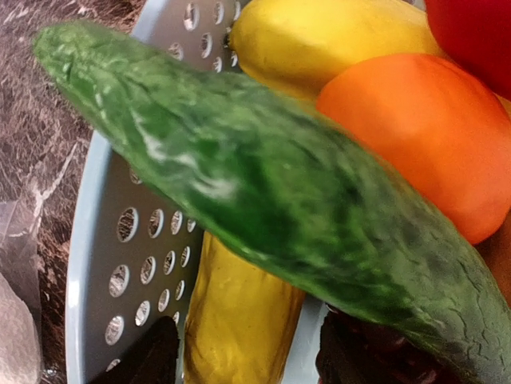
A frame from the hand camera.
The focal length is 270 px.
How much space is there between your fingertips and the cucumber at pixel [279, 208]? Give it in inches.
roughly 2.9 inches
